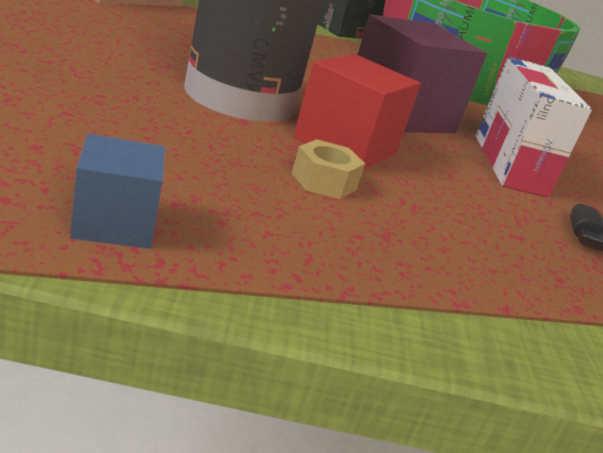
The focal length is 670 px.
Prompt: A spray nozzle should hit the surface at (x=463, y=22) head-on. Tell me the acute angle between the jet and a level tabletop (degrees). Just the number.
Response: 2

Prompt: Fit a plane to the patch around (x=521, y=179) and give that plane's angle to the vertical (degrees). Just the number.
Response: 0

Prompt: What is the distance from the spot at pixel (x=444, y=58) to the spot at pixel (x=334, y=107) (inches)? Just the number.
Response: 3.4

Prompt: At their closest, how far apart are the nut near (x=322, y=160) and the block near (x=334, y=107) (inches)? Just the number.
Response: 0.5

